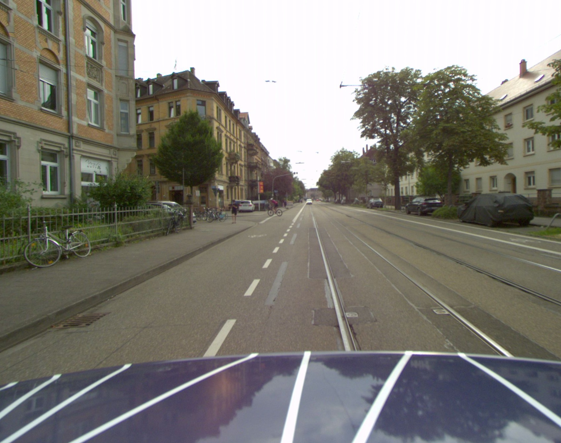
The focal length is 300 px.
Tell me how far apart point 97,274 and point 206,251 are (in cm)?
383

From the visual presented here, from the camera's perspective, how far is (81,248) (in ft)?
28.8

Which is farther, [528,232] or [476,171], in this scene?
[476,171]

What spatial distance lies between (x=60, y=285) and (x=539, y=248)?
12.7m

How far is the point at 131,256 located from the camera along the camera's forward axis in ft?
30.7

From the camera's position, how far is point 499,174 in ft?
94.5

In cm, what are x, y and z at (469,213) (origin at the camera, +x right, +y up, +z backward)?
(1074, 43, -1593)

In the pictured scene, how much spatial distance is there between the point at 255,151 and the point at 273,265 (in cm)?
5604

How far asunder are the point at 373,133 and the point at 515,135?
43.8ft

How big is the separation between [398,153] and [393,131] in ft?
7.71

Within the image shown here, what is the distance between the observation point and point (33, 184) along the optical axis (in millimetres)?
14358

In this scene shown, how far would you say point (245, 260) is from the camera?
29.1 ft

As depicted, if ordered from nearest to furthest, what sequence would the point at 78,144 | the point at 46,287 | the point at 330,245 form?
the point at 46,287
the point at 330,245
the point at 78,144

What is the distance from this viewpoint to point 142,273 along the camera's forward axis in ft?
24.4

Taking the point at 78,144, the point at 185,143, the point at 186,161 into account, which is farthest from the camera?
the point at 186,161

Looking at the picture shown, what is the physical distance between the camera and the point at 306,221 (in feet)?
73.0

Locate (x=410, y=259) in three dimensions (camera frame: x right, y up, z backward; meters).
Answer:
(3.49, -0.99, -7.72)

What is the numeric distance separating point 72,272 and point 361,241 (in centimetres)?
888

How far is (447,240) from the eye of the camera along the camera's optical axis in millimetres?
10702

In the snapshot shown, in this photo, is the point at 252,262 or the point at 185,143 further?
the point at 185,143

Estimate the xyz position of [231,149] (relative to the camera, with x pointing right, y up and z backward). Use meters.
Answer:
(-7.60, 11.65, -48.75)

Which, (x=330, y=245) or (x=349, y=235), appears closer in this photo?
(x=330, y=245)

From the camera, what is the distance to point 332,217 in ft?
82.5
